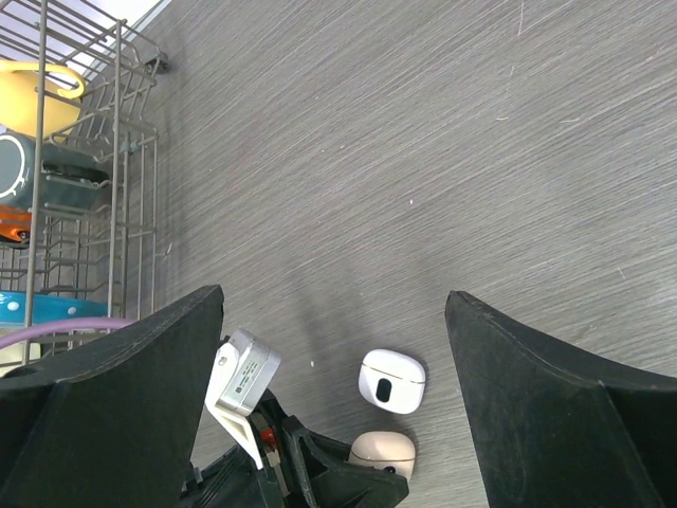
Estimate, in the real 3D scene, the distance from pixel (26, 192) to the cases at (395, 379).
About 435 mm.

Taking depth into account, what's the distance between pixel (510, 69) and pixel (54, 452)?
About 361 mm.

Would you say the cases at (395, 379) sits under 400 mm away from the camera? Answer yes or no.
Yes.

